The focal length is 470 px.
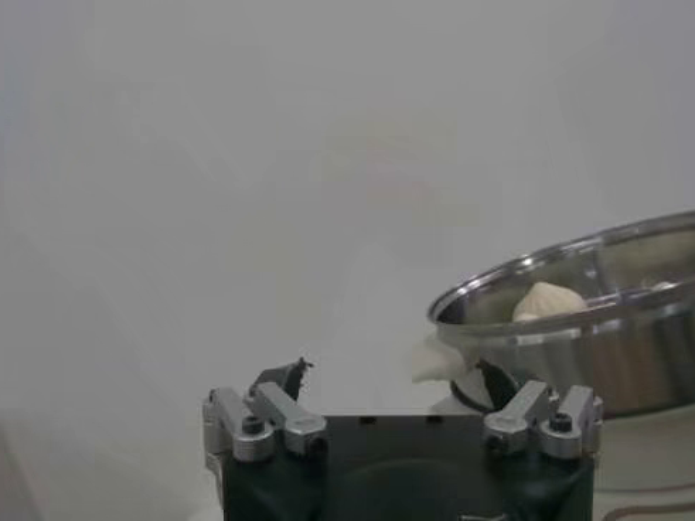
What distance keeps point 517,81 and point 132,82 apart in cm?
55.9

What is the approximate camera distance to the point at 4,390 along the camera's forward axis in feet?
2.248

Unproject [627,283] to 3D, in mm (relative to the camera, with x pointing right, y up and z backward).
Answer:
(293, -24, -470)

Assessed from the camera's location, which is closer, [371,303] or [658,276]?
[658,276]

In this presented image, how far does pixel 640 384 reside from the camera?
0.882 feet

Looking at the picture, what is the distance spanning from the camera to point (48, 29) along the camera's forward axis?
0.648 metres

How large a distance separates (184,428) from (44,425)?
19.9 centimetres

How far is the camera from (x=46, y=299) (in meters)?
0.678

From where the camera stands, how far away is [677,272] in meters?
0.442

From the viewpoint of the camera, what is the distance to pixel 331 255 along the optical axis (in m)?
0.698

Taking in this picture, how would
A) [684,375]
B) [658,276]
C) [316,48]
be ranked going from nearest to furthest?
[684,375], [658,276], [316,48]

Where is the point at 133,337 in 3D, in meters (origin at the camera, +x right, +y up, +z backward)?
(-0.310, -0.112, -0.690)

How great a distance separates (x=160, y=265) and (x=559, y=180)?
614 millimetres

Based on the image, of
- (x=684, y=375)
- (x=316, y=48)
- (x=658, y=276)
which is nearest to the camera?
(x=684, y=375)

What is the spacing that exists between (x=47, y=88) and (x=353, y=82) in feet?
1.385

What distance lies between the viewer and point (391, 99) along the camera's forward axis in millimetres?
686

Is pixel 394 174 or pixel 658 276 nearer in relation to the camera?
pixel 658 276

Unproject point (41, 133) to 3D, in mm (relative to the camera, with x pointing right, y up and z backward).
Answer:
(-422, 175, -659)

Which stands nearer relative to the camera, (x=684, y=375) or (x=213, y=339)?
(x=684, y=375)

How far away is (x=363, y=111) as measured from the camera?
0.685m

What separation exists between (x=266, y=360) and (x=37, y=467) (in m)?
0.368

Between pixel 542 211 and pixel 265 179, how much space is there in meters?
0.425

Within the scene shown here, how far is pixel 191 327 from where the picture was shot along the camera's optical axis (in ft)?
2.278
